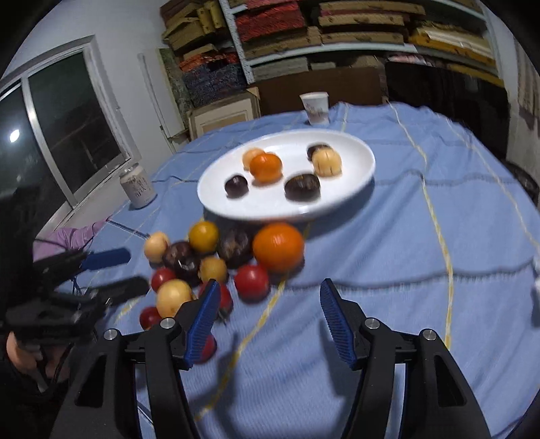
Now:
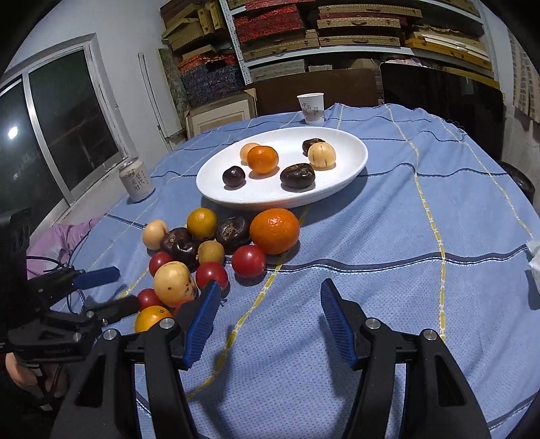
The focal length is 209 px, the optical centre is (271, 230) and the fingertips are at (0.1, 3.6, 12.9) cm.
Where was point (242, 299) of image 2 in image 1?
[245, 320]
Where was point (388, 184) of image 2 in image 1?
[396, 193]
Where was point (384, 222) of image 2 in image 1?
[392, 236]
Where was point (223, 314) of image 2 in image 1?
[227, 335]
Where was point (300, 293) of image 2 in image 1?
[303, 314]
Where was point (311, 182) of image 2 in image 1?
[316, 192]
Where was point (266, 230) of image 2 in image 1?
[270, 246]
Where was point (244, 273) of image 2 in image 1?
[247, 293]
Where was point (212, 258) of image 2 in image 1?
[214, 276]
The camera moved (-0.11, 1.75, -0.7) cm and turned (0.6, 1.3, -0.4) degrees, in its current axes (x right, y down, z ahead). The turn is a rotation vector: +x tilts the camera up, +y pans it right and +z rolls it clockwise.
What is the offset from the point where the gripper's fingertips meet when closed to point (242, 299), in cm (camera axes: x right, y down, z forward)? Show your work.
In image 1: (245, 320)
Lens distortion: too large to triangulate
Estimated depth ≈ 16.6 cm
Right of the camera ≈ -2.4 cm
Down from the camera ≈ 5.8 cm
From the fingertips = (right, down, depth) - fingertips = (-2.4, 5.8, 16.6) - (0.1, 3.6, 12.9) = (-2.5, 2.2, 3.7) cm
Is that point where the fingertips would close? no
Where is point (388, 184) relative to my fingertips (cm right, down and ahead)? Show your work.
In image 1: (396, 193)
Lens distortion: too large to triangulate
Estimated depth ≈ 22.2 cm
Right of the camera ≈ 14.4 cm
Down from the camera ≈ -5.7 cm
From the fingertips = (right, down, depth) - fingertips = (14.4, -5.7, 22.2) - (0.1, 3.6, 12.9) = (14.3, -9.3, 9.3) cm
Is that point where the fingertips would close? no
